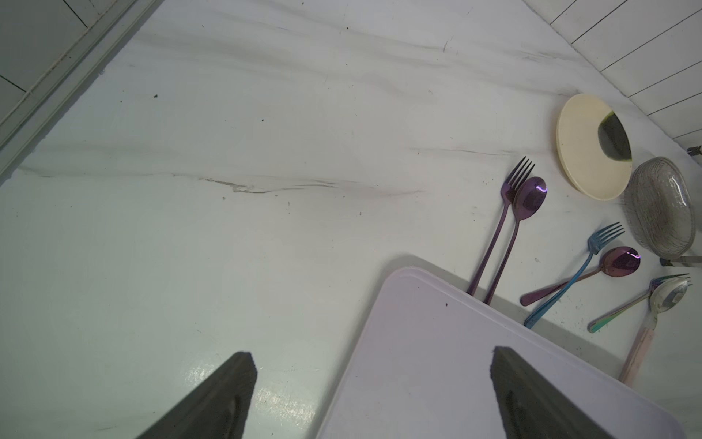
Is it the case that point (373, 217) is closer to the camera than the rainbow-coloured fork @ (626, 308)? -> yes
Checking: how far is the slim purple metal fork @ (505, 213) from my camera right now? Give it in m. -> Estimated at 0.31 metres.
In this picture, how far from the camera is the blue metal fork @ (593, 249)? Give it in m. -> Roughly 0.35 metres.
